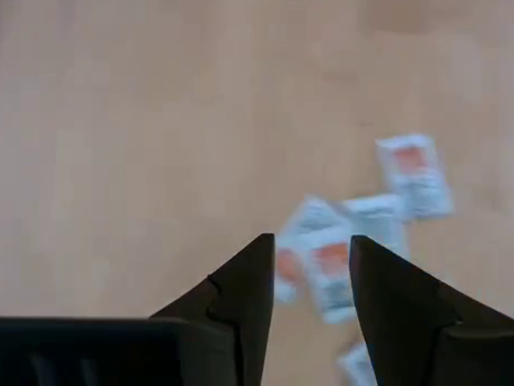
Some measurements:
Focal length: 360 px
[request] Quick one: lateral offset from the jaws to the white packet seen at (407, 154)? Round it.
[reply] With respect to the gripper tips, the lateral displacement of the white packet seen at (407, 154) is 8 centimeters to the right.
